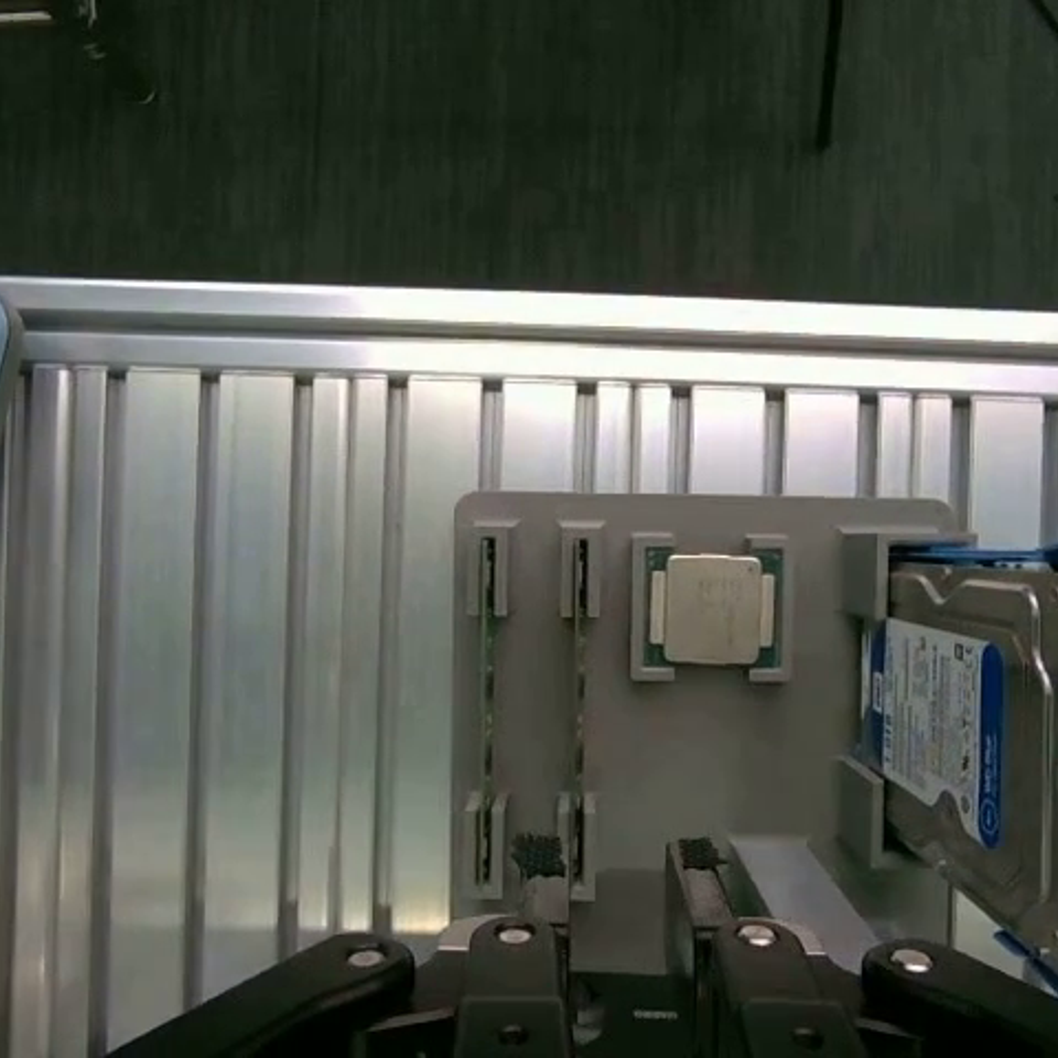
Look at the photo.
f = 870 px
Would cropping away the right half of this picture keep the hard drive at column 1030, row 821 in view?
No.
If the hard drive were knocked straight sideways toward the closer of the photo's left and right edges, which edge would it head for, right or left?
Right.
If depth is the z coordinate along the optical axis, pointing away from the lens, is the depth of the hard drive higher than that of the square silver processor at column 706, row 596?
No.
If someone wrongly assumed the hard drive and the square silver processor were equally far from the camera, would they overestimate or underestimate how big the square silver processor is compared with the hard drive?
Underestimate.
